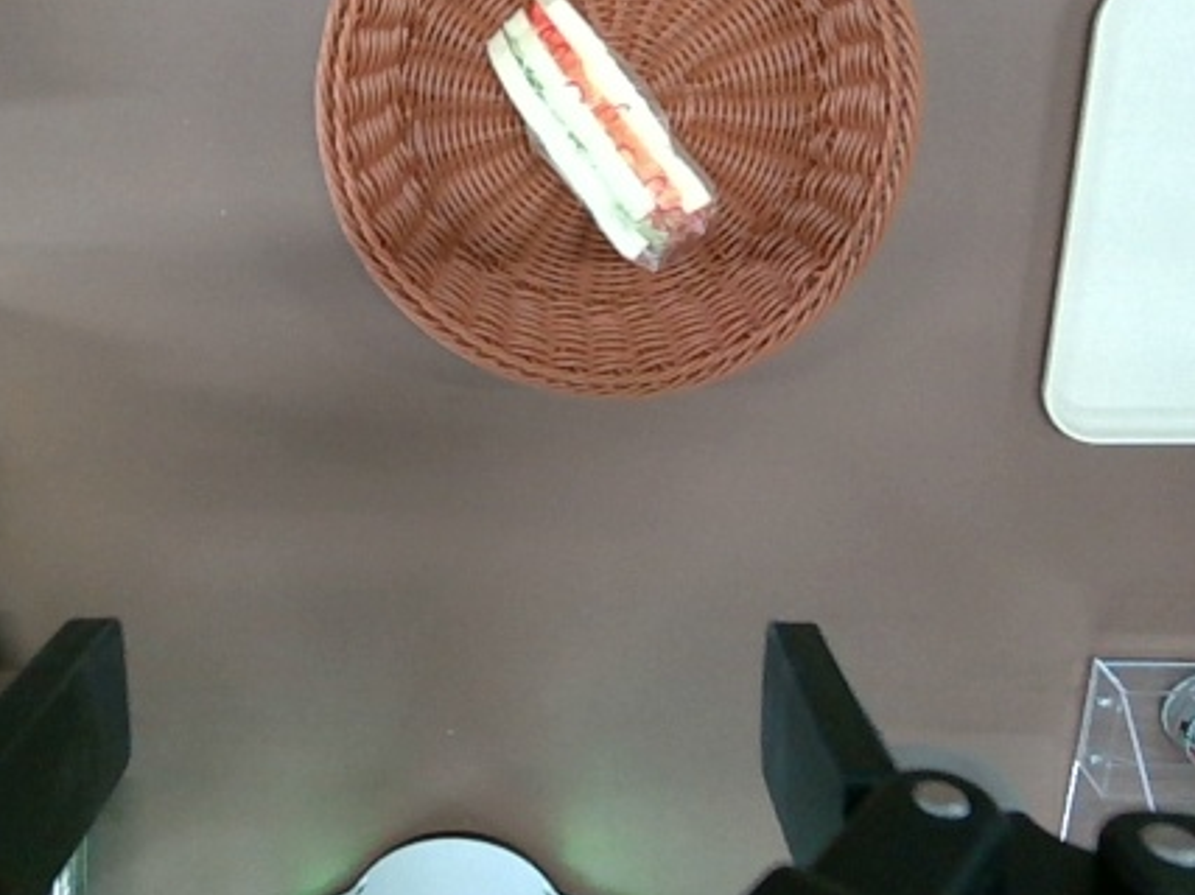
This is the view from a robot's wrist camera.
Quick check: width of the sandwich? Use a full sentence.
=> To fit around the sandwich, the fingers should spread 53mm.
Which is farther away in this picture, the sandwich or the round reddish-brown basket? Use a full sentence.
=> Between the sandwich and the round reddish-brown basket, the one lying at greater depth is the round reddish-brown basket.
